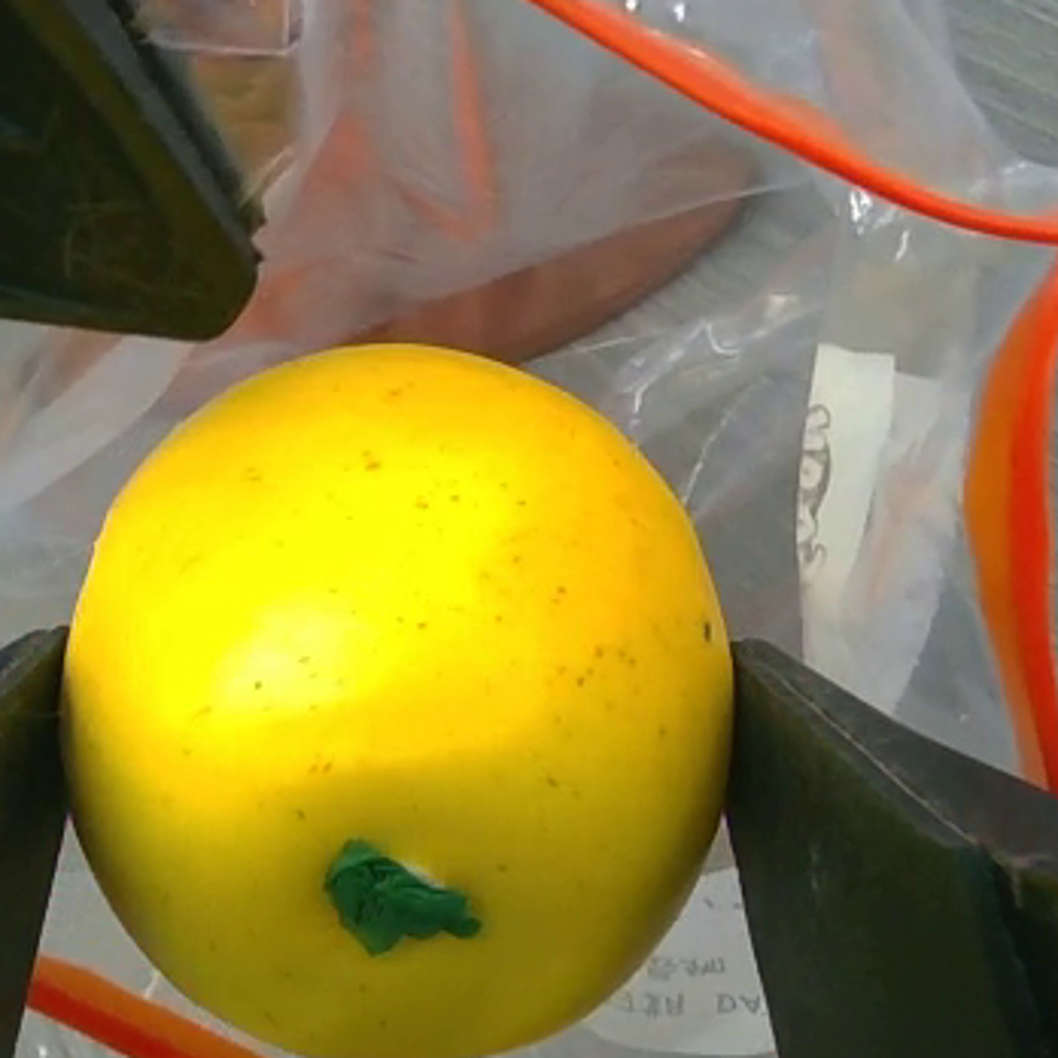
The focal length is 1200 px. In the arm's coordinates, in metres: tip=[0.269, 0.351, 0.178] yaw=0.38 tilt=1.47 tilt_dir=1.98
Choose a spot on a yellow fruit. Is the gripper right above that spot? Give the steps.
Yellow fruit: pixel (399, 673)
Spot straight below the gripper: (394, 664)
Gap right in the image ≈ 0.013 m
Gap up in the image ≈ -0.020 m
Image right, in the arm's axes = (cos(yaw), sin(yaw)) = (cos(0.38), sin(0.38)) = (0.929, 0.371)
Image up, in the arm's axes = (-sin(yaw), cos(yaw)) = (-0.371, 0.929)
Move = gap right × image right + gap up × image up = 0.013 × (0.929, 0.371) + (-0.020) × (-0.371, 0.929) = (0.019, -0.014) m
Goal = tip + move = (0.269, 0.351) + (0.019, -0.014) = (0.288, 0.337) m
Length of the move = √(0.019² + (-0.014)²) = 0.024 m
Lined up (within 0.02 m)? 0.024 ≥ 0.02, so no
